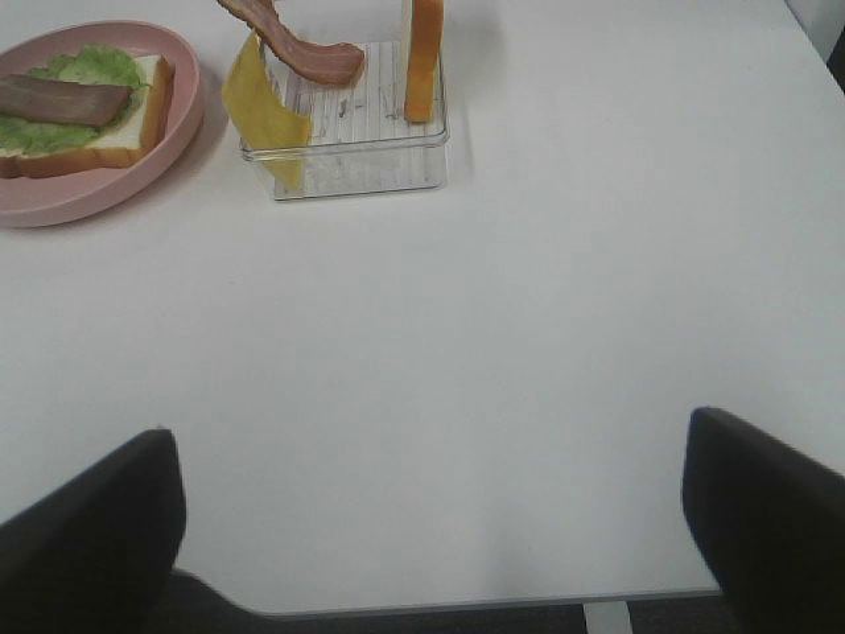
Test item: indicate whether the pink plate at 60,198 is located left or right of the gripper. Reply in plain English.
I'd say left.
Distance, please: fingertips to the sandwich at 54,144. Reply in plain English.
Around 17.7 inches, I'd say.
For alignment with the cheese slice at 417,52, how much vertical motion in the tool frame does the gripper need? Reply in plain English.
Should be 2.6 inches up.
how far do the fingers have to go forward to get to the cheese slice at 417,52
Reply in plain English.
Roughly 14.3 inches ahead of the tips.
